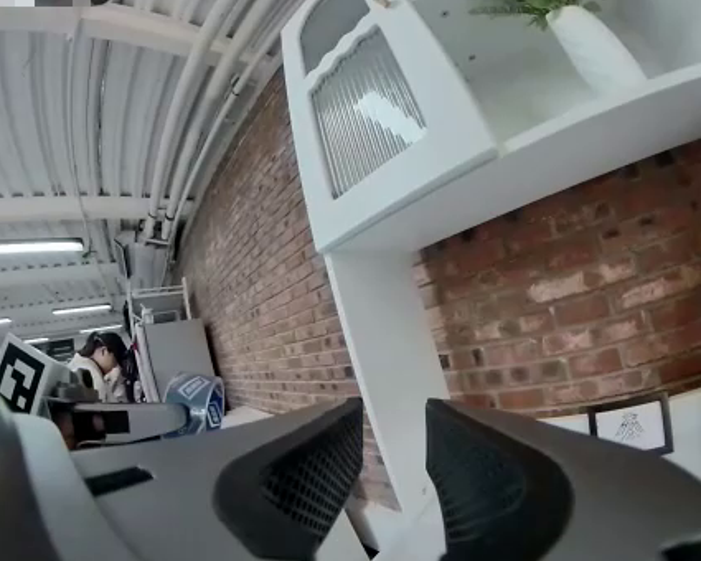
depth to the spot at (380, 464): 82.1 centimetres
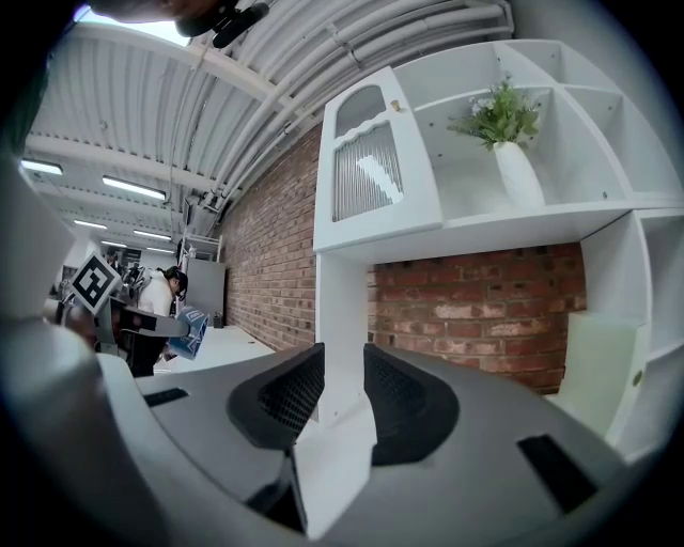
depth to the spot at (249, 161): 148.9 centimetres
